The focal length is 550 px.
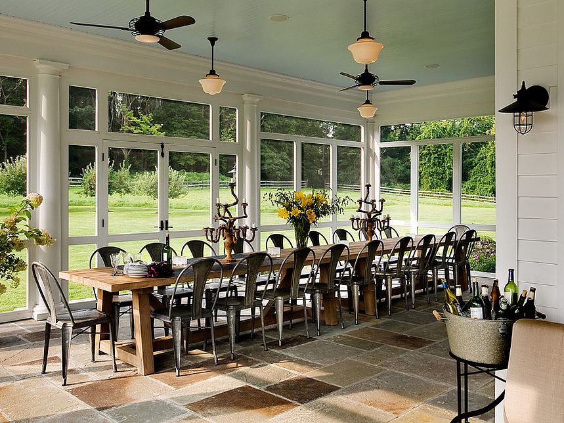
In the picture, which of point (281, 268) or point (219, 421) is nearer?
point (219, 421)

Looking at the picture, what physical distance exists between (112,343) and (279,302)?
1497mm

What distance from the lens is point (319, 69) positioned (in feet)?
26.5

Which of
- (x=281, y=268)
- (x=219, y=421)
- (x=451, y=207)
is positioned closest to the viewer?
(x=219, y=421)

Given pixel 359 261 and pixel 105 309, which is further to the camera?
pixel 359 261

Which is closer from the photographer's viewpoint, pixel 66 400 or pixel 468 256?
pixel 66 400

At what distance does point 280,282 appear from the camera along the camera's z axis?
5.64m

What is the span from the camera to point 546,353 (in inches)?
92.1

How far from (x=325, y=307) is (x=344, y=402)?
216 cm

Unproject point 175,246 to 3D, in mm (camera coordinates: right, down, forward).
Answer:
(-1436, 475, 7469)

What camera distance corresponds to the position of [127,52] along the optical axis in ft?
22.1

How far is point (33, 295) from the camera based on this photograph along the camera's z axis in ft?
20.2

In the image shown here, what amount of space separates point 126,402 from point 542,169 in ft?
9.80

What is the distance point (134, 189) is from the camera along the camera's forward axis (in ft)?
23.0

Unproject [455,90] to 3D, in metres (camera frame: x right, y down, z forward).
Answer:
(2.89, -2.01, 9.07)

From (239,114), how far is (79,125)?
2.46 m

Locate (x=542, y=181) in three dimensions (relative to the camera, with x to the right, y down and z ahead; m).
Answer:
(1.43, -0.16, 2.98)

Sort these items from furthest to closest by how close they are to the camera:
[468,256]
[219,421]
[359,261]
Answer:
[468,256]
[359,261]
[219,421]

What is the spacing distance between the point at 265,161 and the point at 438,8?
3998 mm

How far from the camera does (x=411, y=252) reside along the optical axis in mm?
7216

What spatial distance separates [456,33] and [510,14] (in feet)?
10.5

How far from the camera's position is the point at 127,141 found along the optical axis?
22.6 feet

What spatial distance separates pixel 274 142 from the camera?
8741 millimetres
